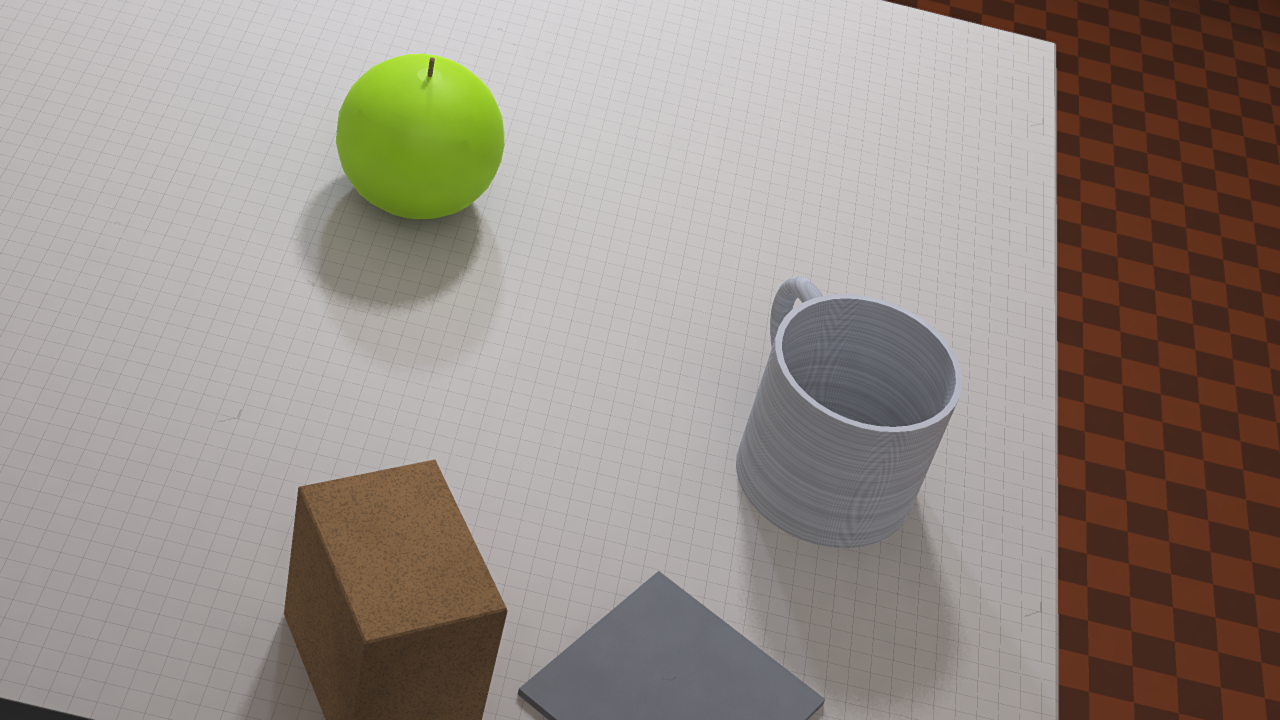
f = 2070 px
the mug seen at (858, 379) width, estimated:
3 inches
line length the tile seen at (666, 668) to the box seen at (392, 598):
6 inches
farther of the mug seen at (858, 379) and the box seen at (392, 598):
the mug
